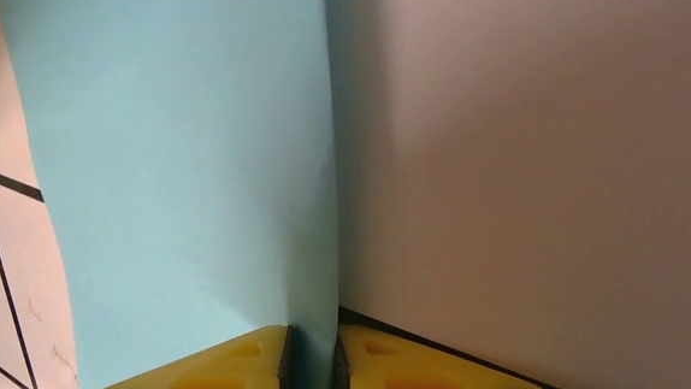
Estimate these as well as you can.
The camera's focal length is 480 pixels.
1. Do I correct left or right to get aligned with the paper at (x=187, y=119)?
Pretty sure it's left.
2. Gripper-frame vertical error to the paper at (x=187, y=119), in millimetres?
Move the gripper 42 millimetres up.
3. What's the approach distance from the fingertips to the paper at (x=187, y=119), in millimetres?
Estimated 14 millimetres.
